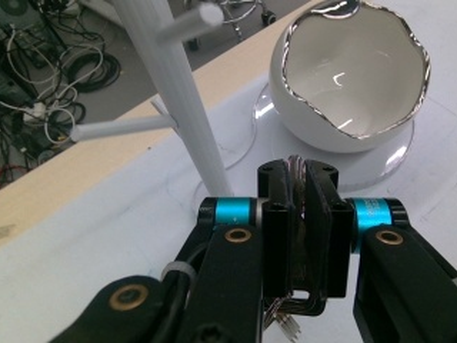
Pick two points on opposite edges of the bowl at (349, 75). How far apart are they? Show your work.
True size ~ 13.7 cm
Edge pixels: (288, 129), (404, 23)
Size in pixels = sqrt((404 - 288)**2 + (129 - 23)**2) = 157 px
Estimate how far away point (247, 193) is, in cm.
28.8
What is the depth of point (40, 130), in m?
1.177
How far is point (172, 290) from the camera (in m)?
0.060
